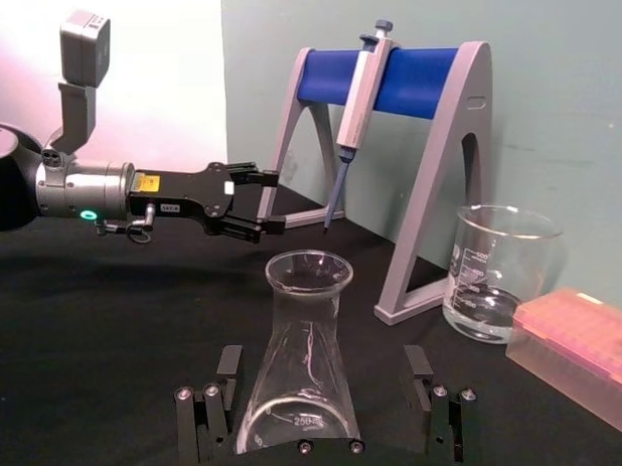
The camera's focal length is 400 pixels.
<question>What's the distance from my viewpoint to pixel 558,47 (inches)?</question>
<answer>Depth: 14.8 inches.</answer>
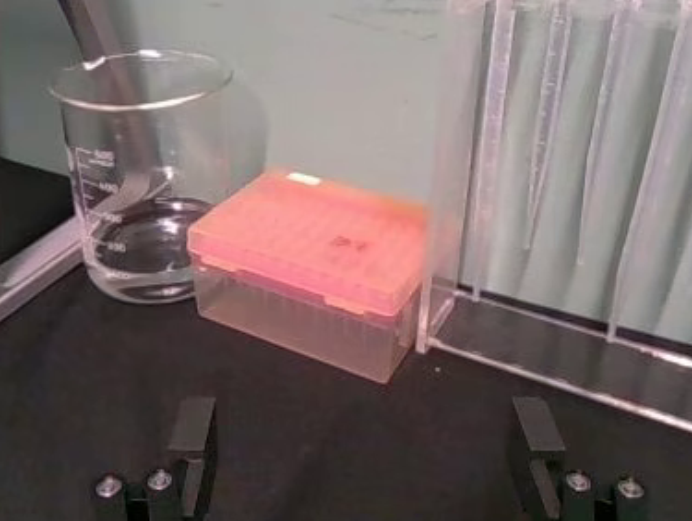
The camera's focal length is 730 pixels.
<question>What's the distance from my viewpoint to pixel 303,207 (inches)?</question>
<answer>Depth: 15.1 inches.</answer>
